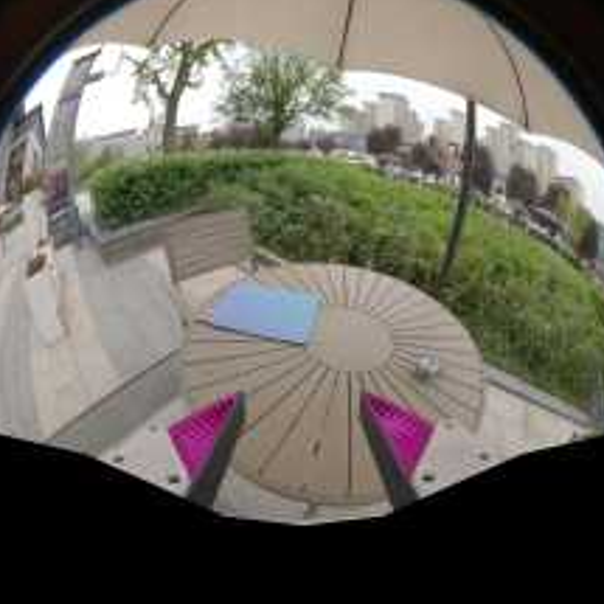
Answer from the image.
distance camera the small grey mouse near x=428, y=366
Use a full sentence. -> The camera is separated from the small grey mouse near x=428, y=366 by 49.9 cm.
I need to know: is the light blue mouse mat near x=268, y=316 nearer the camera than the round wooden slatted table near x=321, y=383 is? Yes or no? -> No
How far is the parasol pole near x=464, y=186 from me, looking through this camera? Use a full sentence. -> The camera sees the parasol pole near x=464, y=186 at a depth of 83.7 cm.
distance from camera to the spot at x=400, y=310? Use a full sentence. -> The spot at x=400, y=310 has a depth from the camera of 72.3 cm.
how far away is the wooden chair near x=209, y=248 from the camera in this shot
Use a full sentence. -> The wooden chair near x=209, y=248 lies at roughly 113.6 cm from the camera.
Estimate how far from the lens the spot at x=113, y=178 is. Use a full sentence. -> From the look of it, the spot at x=113, y=178 is 201.1 cm from the camera.
